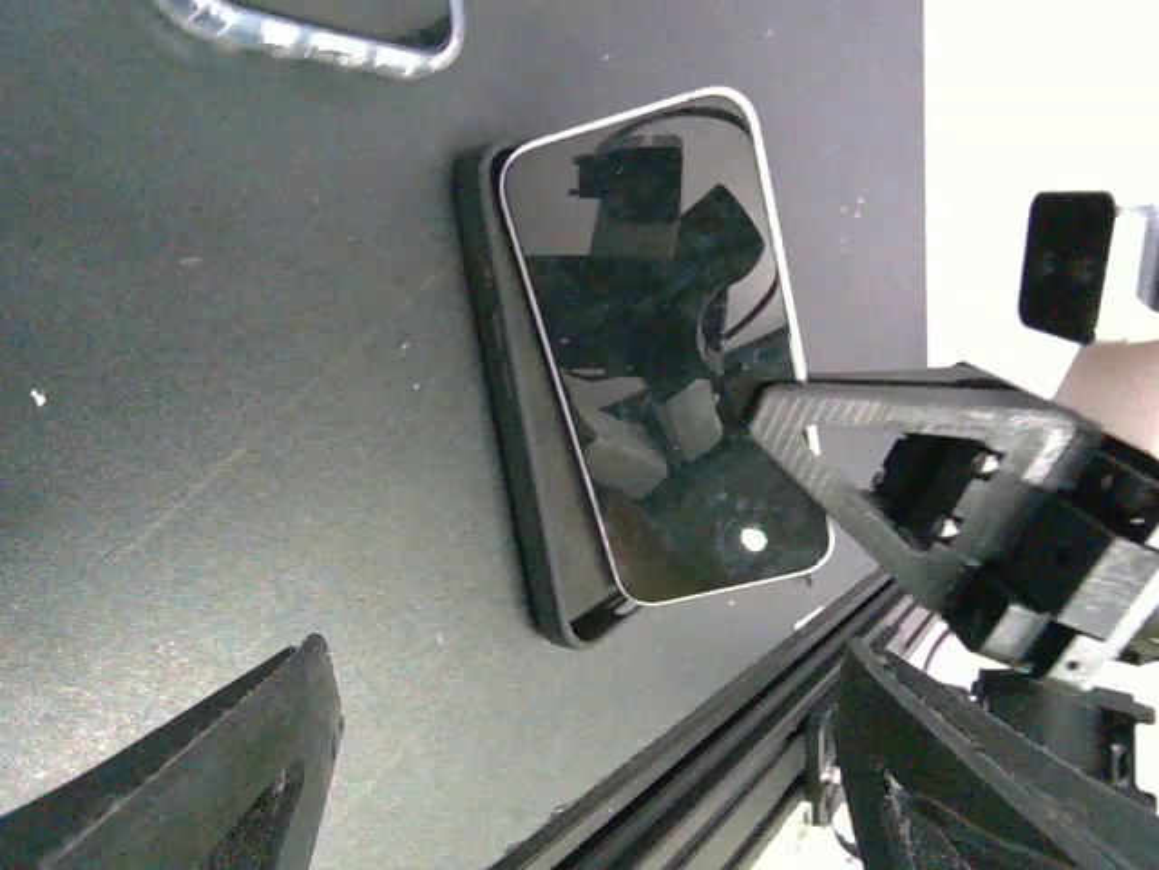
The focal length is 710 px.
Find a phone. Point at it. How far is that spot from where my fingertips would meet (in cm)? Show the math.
Where the fingertips would meet: pixel (585, 687), depth ≈ 9.6 cm
Phone: pixel (638, 212), depth ≈ 19.2 cm
Forward = object depth − fingertip depth = 19.2 − 9.6 = 9.6 cm
Right of the fingertips ≈ 1.5 cm
Down from the fingertips ≈ -9.5 cm
Distance = √(forward² + right² + down²) = √(9.6² + 1.5² + (-9.5)²) = 13.6 cm
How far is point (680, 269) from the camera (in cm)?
19.6
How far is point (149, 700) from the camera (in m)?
0.131
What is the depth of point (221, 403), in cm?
14.1
